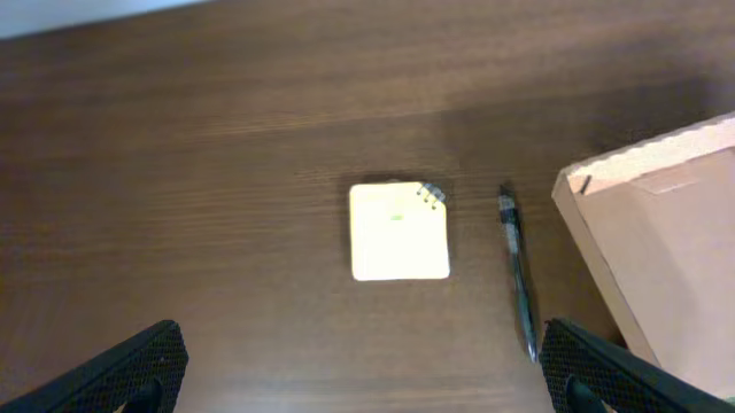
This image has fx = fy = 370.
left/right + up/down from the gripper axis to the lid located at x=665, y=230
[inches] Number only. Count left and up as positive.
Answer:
(-7.3, -1.7)
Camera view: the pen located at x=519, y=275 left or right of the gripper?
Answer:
right
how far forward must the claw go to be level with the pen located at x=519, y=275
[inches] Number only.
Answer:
7.3
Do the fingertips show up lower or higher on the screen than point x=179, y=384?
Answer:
higher
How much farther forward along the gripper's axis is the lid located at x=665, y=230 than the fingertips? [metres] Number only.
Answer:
0.132
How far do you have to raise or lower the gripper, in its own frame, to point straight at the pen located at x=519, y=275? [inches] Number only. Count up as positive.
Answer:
-4.6
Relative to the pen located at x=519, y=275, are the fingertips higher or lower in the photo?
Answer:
lower
